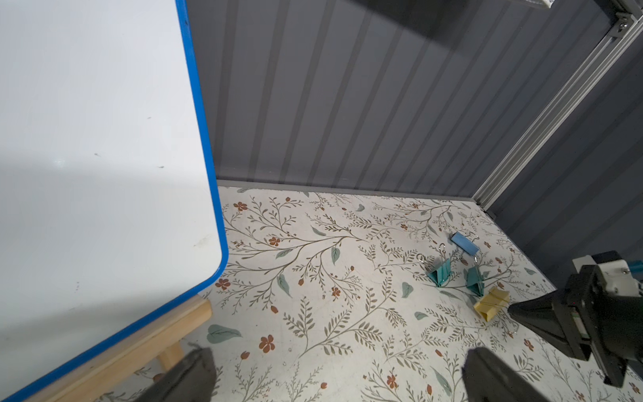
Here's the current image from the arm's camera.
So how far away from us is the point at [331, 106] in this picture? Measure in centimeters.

43.9 centimeters

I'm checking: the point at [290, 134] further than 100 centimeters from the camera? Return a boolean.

false

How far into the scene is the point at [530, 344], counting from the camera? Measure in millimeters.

388 millimeters

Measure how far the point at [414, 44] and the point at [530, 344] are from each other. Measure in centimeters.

47.0 centimeters

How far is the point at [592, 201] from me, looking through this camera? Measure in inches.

21.3 inches

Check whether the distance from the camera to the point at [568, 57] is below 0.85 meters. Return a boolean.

true

